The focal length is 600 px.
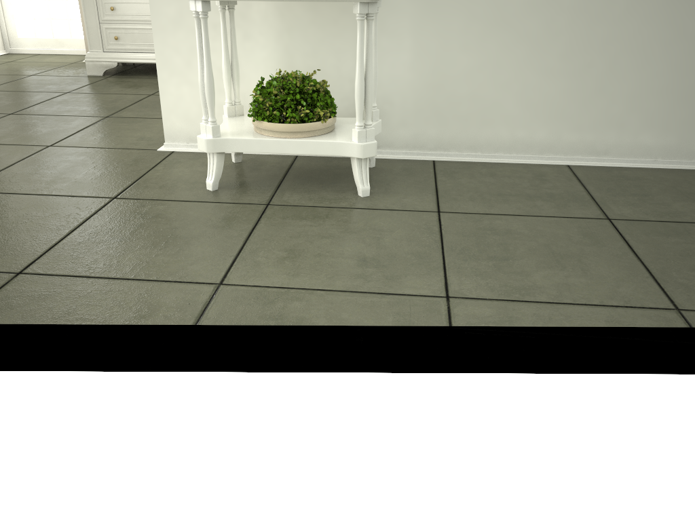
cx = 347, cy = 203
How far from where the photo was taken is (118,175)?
2475mm

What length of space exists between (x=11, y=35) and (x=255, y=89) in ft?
14.8

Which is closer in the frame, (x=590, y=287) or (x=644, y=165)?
(x=590, y=287)

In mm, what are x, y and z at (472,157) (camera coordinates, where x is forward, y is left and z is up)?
(2682, -560, 210)

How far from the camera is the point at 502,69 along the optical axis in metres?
2.53

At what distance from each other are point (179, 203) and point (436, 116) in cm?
116

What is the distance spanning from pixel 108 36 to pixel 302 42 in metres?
2.60

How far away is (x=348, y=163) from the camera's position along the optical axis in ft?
8.63

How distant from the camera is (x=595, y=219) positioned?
2069 mm

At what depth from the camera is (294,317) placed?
149 cm

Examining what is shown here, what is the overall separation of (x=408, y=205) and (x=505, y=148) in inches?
28.4

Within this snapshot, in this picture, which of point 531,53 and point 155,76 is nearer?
point 531,53

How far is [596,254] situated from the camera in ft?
5.98

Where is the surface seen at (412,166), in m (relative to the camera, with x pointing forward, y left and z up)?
(2.60, -0.28, 0.16)

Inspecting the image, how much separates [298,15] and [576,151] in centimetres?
134

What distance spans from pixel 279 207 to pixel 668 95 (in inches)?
66.5

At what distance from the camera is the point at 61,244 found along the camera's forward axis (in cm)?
187

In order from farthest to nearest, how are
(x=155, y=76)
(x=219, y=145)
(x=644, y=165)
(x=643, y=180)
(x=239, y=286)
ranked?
(x=155, y=76) > (x=644, y=165) > (x=643, y=180) > (x=219, y=145) > (x=239, y=286)

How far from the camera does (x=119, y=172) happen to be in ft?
8.22

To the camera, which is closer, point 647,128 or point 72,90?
point 647,128

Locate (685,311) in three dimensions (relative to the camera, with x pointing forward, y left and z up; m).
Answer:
(1.52, -0.86, -0.27)

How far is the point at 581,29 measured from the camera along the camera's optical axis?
244cm

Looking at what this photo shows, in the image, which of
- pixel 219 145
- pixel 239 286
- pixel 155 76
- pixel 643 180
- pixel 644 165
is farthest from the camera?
pixel 155 76
